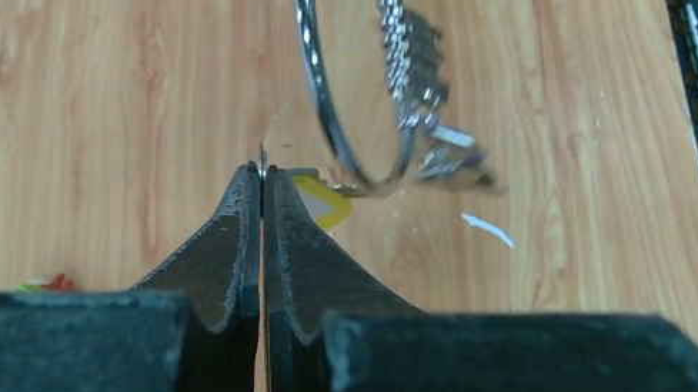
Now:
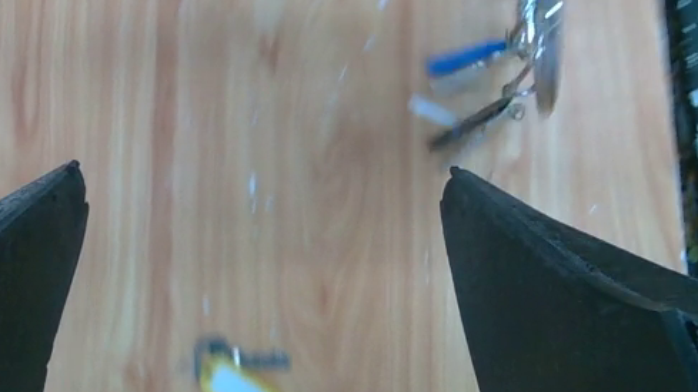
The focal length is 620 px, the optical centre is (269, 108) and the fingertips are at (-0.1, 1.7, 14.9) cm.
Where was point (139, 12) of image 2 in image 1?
[232, 148]
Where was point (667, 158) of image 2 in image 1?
out of view
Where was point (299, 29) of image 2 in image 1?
[362, 155]
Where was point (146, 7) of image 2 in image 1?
[237, 144]
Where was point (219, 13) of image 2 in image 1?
[295, 146]
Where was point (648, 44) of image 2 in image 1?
[683, 150]
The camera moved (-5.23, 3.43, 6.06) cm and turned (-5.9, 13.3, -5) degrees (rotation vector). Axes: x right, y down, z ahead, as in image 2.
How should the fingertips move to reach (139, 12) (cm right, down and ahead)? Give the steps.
Same point in image 1: (232, 148)
Lens distortion: small
Corrected for the turn = (232, 148) rotated by (5.9, -13.3, 5) degrees = (82, 74)
Disparity in y = 74 - 12 = 62 px
Pixels from centre = 74 - 108 = -34 px
Depth = (focal length * move down - pixels from centre * move ahead) / disparity = (620 * 3.43 - (-34) * 6.06) / 62 = (2126.6 - (-206.04)) / 62 = 2332.64 / 62 = 37.6 cm
Right of the camera = (x - centre x) * depth / focal length = (139 - 269) * 37.6 / 620 = -7.9 cm
Down from the camera = (y - centre y) * depth / focal length = (12 - 108) * 37.6 / 620 = -5.8 cm
Offset = (right, down, depth) - fingertips = (-7.9, -5.8, 37.6) - (-0.1, 1.7, 14.9) = (-7.8, -7.5, 22.7) cm
Between the fingers? no
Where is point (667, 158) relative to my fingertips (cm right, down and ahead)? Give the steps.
Same point in image 1: out of view, so can't triangulate
Depth by eye ~ 29.4 cm
Right of the camera ~ 19.1 cm
Down from the camera ~ 2.4 cm
Offset = (right, down, depth) - fingertips = (19.1, 2.4, 29.4) - (-0.1, 1.7, 14.9) = (19.2, 0.7, 14.5) cm
Between the fingers? no
